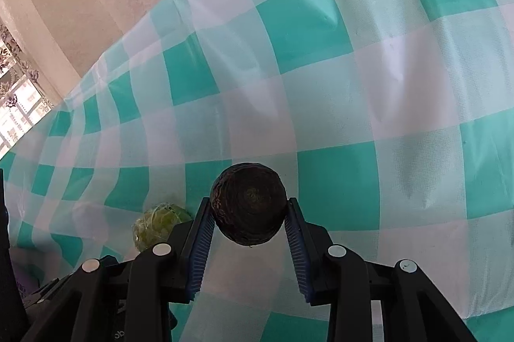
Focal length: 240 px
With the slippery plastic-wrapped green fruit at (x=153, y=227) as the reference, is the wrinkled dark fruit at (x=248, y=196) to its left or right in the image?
right
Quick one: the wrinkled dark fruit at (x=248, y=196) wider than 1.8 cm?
Yes.
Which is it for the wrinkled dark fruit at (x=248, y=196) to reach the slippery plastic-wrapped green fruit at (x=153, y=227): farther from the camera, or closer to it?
farther
